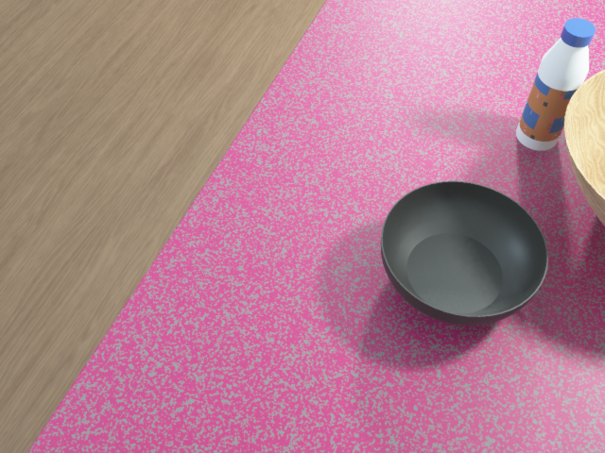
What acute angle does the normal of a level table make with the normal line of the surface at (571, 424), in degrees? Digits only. 0
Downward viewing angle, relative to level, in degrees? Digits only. 54
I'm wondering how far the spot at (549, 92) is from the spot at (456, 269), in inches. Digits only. 9
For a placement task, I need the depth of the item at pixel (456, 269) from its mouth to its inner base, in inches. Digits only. 2
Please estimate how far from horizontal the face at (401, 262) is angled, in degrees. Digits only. 35
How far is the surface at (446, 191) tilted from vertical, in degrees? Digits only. 10
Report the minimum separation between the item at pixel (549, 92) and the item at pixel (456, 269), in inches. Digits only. 5
